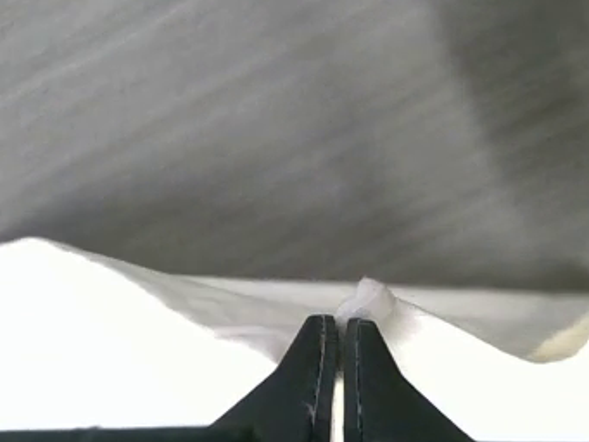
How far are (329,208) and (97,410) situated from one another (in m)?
0.130

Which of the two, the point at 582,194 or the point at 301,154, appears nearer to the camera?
the point at 582,194

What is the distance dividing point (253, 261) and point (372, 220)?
48mm

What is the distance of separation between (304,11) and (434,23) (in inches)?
1.75

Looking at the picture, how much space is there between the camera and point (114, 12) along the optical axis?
0.253m

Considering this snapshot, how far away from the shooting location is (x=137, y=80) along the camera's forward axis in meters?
0.256

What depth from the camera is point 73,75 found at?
10.30 inches

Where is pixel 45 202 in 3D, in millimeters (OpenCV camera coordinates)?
(-97, -7, 274)

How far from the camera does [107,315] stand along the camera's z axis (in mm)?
273

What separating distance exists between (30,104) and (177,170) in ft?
0.208

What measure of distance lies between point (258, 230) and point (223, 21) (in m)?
0.075

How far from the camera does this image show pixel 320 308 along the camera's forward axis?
0.810ft

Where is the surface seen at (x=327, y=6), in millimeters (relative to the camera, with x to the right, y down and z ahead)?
(11, -73, 233)

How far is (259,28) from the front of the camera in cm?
24.0

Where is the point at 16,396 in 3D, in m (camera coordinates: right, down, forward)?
(-0.117, 0.074, 0.292)

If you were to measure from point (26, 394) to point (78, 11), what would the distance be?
6.17 inches

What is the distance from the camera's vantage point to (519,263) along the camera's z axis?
0.755ft

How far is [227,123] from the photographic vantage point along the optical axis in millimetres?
249

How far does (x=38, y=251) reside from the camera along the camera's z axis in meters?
0.277

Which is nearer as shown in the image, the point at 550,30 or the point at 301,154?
the point at 550,30
